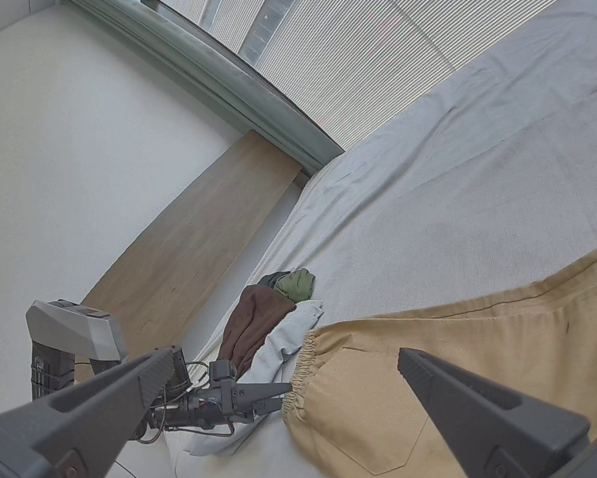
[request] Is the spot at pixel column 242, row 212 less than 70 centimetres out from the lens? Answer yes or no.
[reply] No.
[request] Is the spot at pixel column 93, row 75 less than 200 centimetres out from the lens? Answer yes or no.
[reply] Yes.
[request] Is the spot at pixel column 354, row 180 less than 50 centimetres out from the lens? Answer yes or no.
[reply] No.
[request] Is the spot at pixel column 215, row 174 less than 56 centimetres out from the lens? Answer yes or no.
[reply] No.
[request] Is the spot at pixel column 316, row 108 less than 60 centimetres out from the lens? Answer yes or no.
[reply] No.
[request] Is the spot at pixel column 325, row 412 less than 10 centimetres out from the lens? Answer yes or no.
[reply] No.
